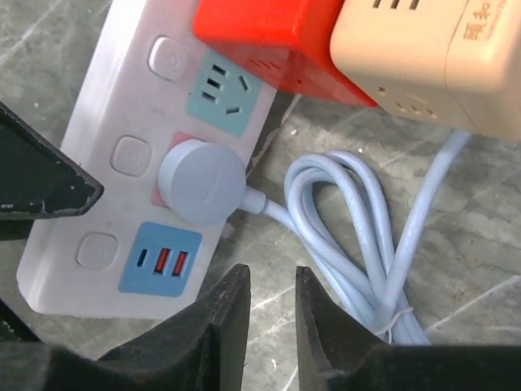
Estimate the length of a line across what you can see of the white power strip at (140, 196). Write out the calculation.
Physical size ≈ 12.6 cm
Opposite edges: (98, 317), (196, 40)
Apparent size = √((196 - 98)² + (317 - 40)²) = 294 px
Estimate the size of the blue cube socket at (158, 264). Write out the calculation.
Physical size ≈ 3.3 cm
Opposite edges: (149, 294), (171, 227)
Apparent size = √((171 - 149)² + (294 - 227)²) = 71 px
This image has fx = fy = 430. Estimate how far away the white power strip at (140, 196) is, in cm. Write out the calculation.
Depth = focal length · physical size / apparent size = 430 · 12.6 / 294 = 18.4 cm
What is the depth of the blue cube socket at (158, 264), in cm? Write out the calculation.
Depth = focal length · physical size / apparent size = 430 · 3.3 / 71 = 20.0 cm
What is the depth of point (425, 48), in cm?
11.7
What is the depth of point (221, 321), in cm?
9.3
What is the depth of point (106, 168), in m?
0.17
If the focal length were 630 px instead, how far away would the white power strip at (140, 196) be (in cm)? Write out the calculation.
Depth = focal length · physical size / apparent size = 630 · 12.6 / 294 = 27.0 cm
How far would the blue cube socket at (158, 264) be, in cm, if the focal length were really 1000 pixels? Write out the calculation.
Depth = focal length · physical size / apparent size = 1000 · 3.3 / 71 = 46.5 cm
